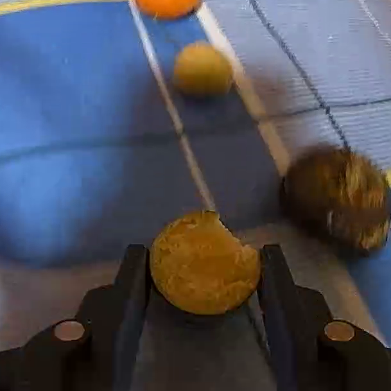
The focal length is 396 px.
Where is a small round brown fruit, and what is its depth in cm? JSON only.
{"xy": [203, 264], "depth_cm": 10.6}
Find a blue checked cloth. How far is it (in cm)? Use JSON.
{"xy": [51, 88], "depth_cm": 17.1}
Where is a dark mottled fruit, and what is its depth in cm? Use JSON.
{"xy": [338, 200], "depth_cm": 13.6}
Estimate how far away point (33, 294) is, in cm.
11.0
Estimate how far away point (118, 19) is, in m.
0.209
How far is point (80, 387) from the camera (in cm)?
6.4
